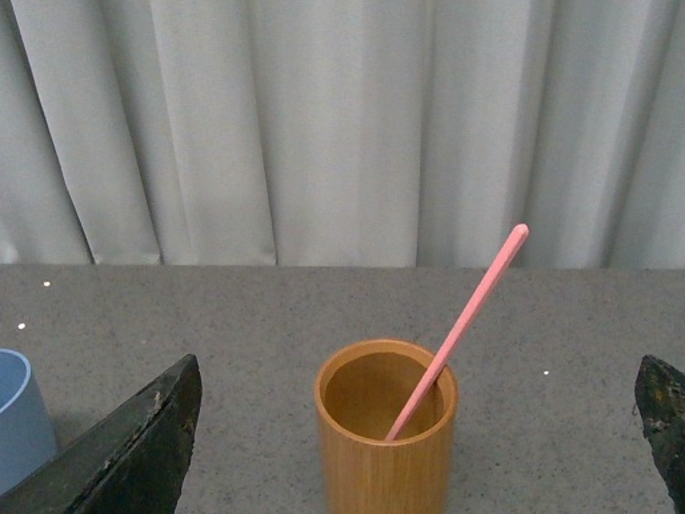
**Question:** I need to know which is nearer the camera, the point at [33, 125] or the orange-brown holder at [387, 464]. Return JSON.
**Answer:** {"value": "orange-brown holder at [387, 464]"}

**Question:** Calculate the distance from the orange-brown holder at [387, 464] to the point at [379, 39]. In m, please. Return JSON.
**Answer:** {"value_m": 0.382}

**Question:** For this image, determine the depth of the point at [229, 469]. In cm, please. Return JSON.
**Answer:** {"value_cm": 40.2}

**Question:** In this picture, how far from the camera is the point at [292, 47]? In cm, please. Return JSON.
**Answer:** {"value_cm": 52.9}

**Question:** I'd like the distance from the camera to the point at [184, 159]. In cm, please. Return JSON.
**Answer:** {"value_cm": 56.0}

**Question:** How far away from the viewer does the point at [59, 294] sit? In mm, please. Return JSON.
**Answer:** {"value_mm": 600}

